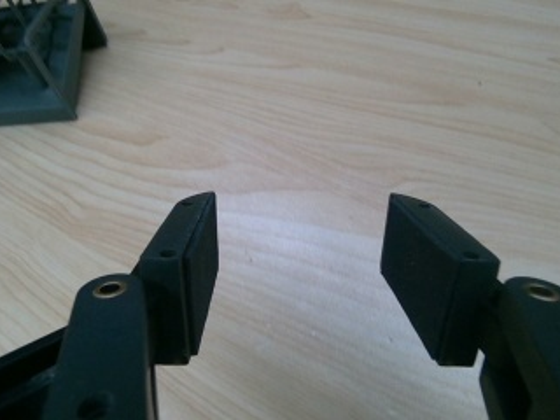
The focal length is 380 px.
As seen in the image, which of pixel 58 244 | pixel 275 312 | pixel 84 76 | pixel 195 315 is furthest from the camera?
pixel 84 76

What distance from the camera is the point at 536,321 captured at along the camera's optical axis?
0.062 m

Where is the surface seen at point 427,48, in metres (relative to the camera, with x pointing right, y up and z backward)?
(0.105, 0.115, -0.272)

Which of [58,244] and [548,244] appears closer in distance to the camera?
[548,244]

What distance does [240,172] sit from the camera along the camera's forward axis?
225 mm

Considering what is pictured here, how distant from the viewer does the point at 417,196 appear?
20.5 centimetres

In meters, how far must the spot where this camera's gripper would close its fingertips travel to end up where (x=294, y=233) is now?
0.088

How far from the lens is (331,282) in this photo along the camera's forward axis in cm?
18.4

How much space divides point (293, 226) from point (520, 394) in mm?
144

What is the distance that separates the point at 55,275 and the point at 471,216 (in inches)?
8.72

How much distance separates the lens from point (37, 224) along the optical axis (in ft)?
0.722

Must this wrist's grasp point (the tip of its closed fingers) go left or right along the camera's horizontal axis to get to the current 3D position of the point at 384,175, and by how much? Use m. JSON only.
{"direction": "right", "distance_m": 0.052}

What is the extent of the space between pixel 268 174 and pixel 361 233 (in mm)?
64

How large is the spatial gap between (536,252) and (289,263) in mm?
118

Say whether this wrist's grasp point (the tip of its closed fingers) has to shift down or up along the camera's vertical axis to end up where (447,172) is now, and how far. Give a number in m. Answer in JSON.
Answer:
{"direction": "up", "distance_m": 0.027}

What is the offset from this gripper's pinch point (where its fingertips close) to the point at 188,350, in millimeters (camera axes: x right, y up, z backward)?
(-25, -22, 36)

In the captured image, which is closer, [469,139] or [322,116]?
[469,139]

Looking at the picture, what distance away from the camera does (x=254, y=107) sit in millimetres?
255

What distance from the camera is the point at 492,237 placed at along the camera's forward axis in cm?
18.9

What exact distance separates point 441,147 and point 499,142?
0.032m

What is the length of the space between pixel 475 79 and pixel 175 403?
0.841ft

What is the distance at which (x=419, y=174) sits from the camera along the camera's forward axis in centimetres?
21.3

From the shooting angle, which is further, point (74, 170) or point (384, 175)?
point (74, 170)

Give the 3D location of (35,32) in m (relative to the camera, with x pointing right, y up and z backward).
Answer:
(-0.156, 0.114, -0.237)

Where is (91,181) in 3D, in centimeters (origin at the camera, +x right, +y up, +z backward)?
(-11.7, 1.8, -23.4)

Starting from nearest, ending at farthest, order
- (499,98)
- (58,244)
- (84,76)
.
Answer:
1. (58,244)
2. (499,98)
3. (84,76)

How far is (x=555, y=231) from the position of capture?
188mm
